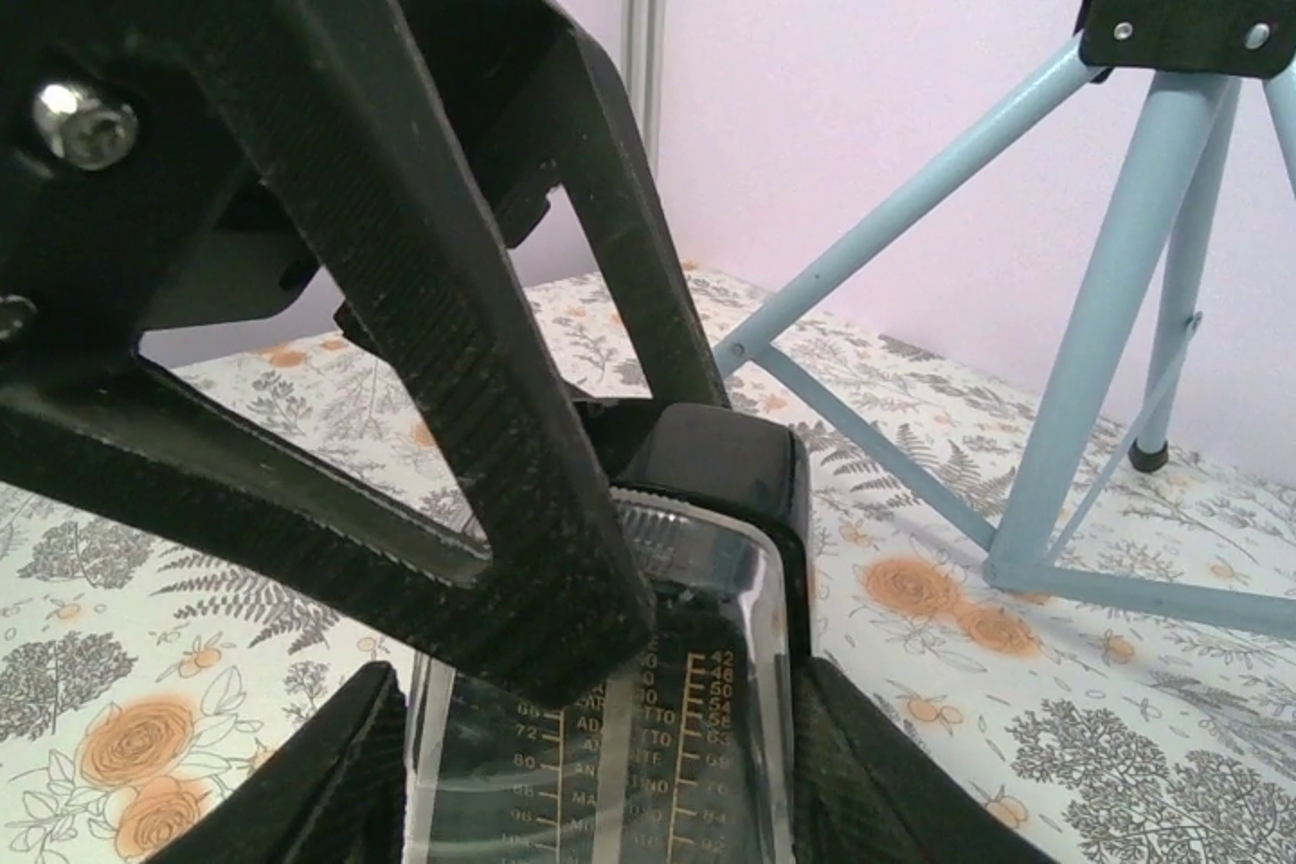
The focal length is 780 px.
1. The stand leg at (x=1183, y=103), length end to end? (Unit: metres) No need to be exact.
0.18 metres
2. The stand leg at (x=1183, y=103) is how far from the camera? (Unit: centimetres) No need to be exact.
22 centimetres
